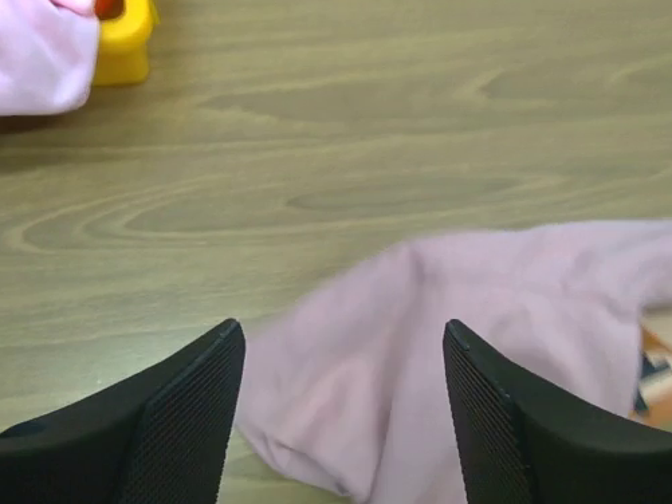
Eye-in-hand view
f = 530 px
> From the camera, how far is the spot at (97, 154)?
Close to 12.9 inches.
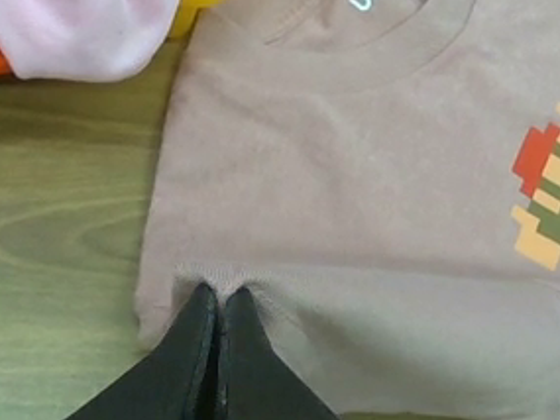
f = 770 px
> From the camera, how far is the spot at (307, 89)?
Close to 13.7 inches.
